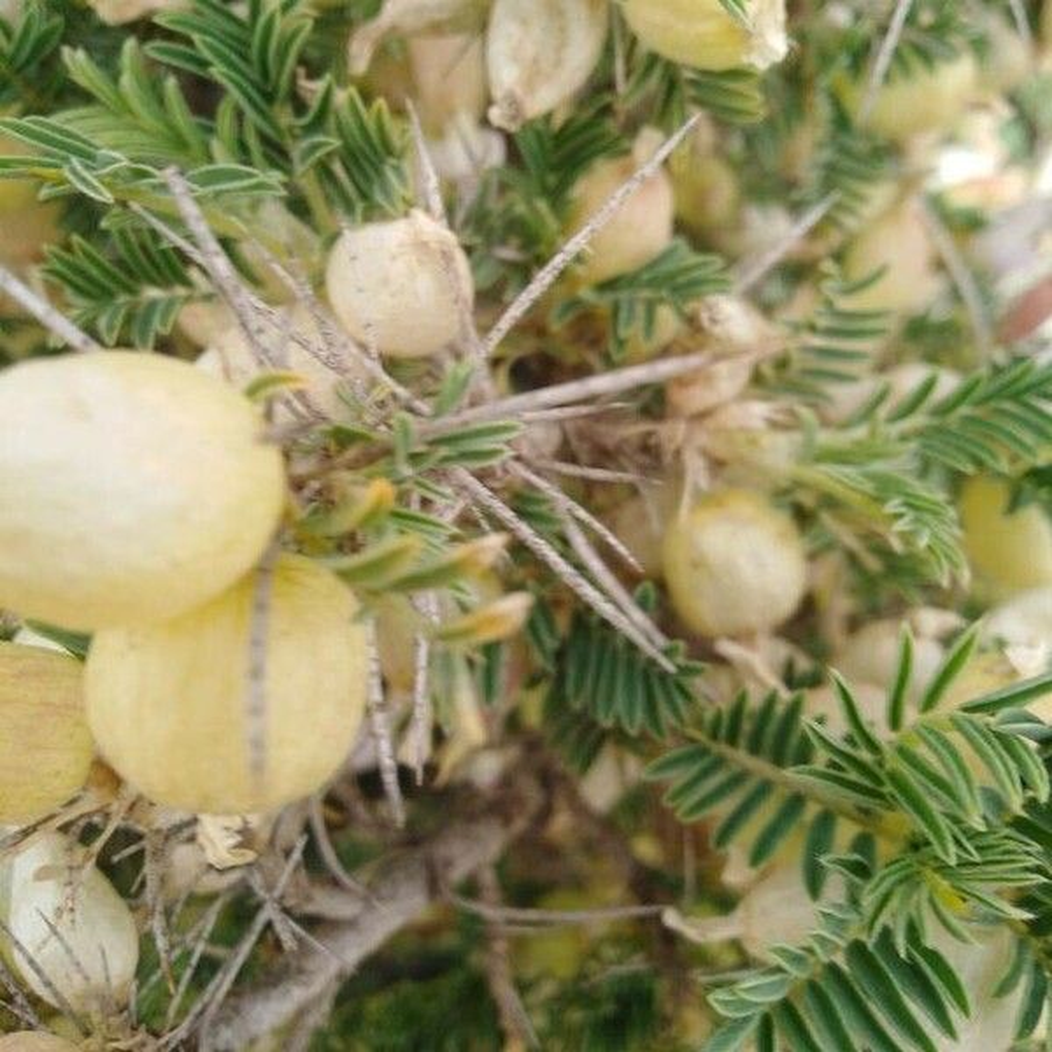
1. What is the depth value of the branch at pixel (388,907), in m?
From the viewpoint of this photo, the branch at pixel (388,907) is 0.232 meters away.
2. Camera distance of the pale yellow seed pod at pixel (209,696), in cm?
The pale yellow seed pod at pixel (209,696) appears at a camera distance of 15.7 centimeters.
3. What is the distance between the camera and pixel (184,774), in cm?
Seen from the camera, pixel (184,774) lies at a depth of 16.0 centimeters.
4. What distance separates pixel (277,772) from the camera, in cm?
The z-distance from the camera to pixel (277,772) is 15.9 centimeters.
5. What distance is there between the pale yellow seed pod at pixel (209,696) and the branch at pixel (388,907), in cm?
Straight-line distance, the pale yellow seed pod at pixel (209,696) to the branch at pixel (388,907): 8.0 centimeters.
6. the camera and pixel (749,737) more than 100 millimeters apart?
yes
